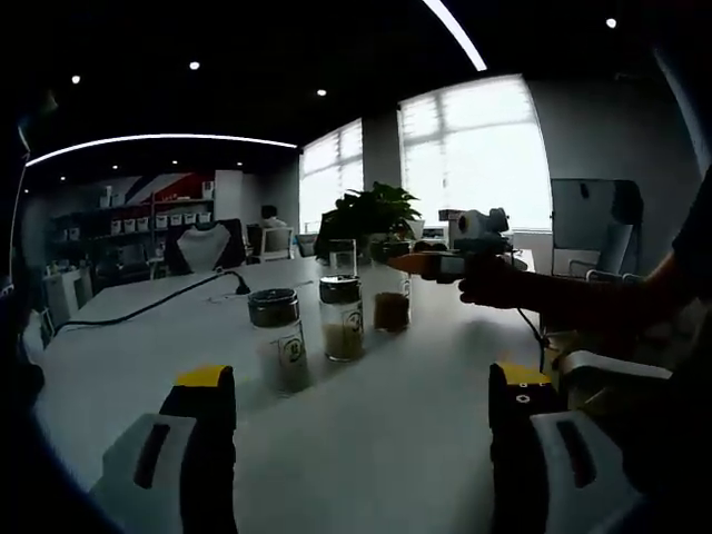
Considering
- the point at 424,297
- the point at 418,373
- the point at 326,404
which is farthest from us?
the point at 424,297

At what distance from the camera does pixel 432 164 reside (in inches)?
95.54

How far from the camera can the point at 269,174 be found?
4.90 m

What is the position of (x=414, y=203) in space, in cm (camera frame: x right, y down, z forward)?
(59.7, -74.8, 266.7)

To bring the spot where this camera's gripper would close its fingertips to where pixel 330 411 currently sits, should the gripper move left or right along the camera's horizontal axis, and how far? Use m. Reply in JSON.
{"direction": "left", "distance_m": 0.024}

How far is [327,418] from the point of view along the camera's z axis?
149mm

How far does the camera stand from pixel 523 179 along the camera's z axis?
1.77m

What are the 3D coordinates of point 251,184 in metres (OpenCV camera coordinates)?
(-2.576, -1.885, 4.720)

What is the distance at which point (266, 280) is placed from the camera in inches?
27.30

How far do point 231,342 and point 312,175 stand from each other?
162.10 inches

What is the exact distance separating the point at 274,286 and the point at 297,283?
0.231ft

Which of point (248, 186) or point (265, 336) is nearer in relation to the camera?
point (265, 336)

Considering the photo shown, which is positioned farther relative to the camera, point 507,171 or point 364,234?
point 507,171

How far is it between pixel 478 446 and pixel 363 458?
0.250 ft

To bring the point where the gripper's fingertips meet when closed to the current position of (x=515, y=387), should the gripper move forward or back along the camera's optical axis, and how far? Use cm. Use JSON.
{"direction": "back", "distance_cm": 5.2}

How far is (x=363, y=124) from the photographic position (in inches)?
116.10

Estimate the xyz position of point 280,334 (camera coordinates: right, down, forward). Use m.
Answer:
(-0.066, 0.054, 0.173)

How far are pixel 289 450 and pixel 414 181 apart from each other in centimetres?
282.7

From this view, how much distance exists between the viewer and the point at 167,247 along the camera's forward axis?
885mm

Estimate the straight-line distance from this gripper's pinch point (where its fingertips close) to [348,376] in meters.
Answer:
0.10

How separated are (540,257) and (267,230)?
2.88 m

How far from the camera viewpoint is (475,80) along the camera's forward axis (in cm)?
178.1

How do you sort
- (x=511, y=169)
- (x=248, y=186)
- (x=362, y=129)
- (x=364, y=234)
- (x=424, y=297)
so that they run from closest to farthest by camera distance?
(x=424, y=297) < (x=364, y=234) < (x=511, y=169) < (x=362, y=129) < (x=248, y=186)

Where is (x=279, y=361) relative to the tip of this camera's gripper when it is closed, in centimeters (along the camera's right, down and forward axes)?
(-6.7, 2.8, 5.0)

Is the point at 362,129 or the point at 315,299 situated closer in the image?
the point at 315,299

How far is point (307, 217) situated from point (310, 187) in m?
0.56

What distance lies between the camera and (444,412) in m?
0.15
